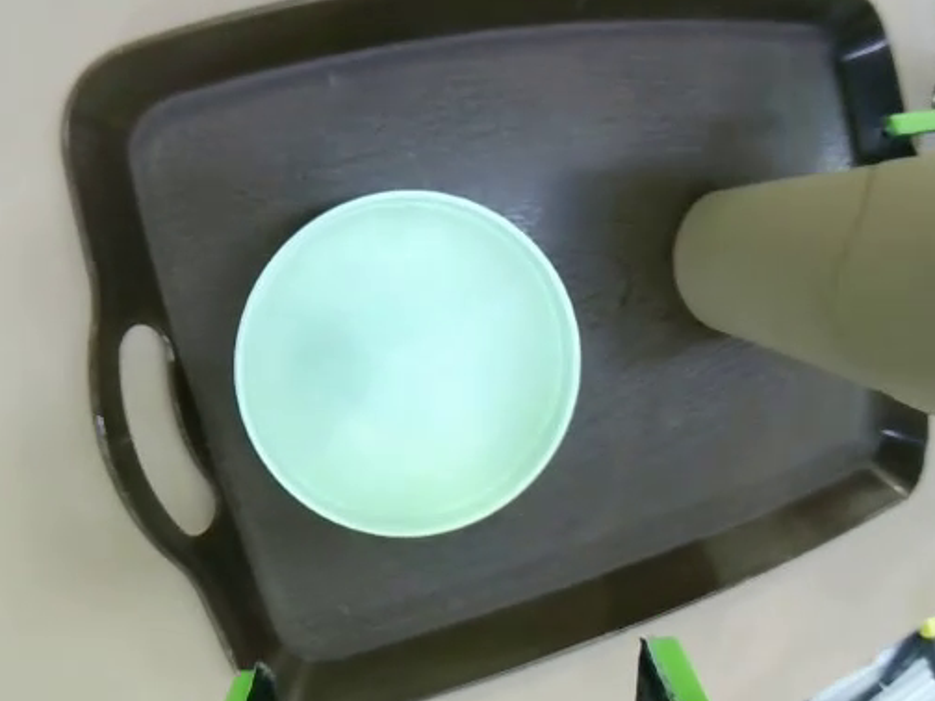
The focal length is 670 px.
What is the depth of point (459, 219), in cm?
23.8
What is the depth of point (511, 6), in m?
0.236
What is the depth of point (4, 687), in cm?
25.7
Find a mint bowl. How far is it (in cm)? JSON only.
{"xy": [407, 362], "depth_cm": 25.3}
